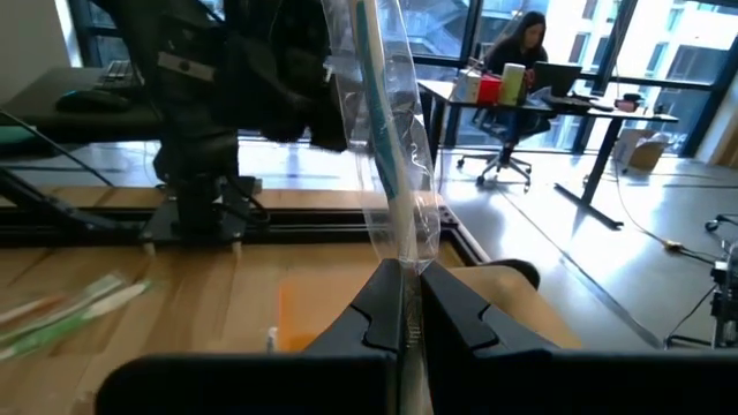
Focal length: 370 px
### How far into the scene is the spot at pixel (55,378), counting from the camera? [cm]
30.6cm

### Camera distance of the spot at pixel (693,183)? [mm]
3668mm

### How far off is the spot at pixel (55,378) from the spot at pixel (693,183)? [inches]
189.5in

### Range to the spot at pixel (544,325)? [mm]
359mm

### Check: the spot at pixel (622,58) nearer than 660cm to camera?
yes

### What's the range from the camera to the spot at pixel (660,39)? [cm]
362.0cm

